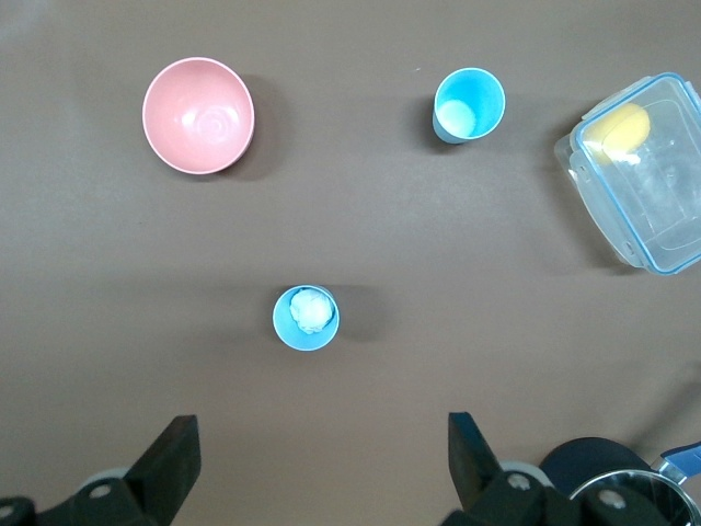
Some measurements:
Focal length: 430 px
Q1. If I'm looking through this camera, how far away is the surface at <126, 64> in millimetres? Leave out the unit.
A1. 540

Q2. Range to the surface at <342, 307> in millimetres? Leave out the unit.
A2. 562

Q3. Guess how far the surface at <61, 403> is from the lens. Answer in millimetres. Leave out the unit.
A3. 588

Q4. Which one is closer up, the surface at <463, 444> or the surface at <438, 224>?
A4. surface at <463, 444>

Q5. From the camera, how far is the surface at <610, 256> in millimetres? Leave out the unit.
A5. 544

